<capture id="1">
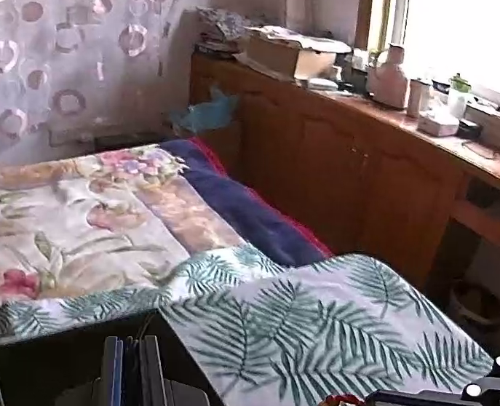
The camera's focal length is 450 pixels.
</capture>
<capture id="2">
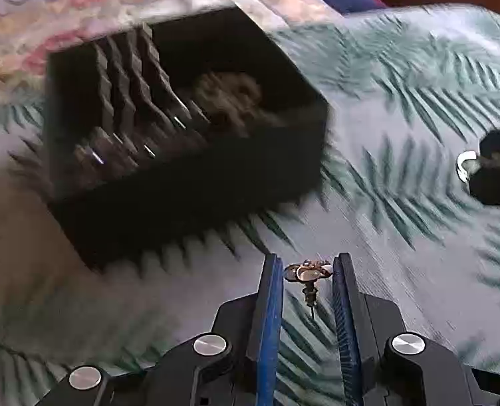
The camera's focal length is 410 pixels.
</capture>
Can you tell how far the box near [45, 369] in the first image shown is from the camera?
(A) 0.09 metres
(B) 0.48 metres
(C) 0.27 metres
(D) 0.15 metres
(C)
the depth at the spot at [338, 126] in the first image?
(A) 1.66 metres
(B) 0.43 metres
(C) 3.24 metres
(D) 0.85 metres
(A)
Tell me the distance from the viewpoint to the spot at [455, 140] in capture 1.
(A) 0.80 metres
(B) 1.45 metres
(B)
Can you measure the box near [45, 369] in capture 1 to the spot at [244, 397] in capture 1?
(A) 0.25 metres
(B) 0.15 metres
(B)
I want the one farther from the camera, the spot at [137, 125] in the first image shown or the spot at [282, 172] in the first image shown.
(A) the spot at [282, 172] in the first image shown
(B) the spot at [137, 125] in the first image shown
(B)
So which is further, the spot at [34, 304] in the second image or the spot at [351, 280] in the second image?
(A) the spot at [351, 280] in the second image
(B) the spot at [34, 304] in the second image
(B)
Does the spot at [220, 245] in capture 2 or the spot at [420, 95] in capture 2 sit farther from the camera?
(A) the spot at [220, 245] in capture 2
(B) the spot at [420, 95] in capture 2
(B)
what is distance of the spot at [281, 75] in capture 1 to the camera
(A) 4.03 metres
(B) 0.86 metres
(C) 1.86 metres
(C)
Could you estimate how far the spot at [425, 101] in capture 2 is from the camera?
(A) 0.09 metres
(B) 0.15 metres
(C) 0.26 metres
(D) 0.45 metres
(C)
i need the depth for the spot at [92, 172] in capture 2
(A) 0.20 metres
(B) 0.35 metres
(A)
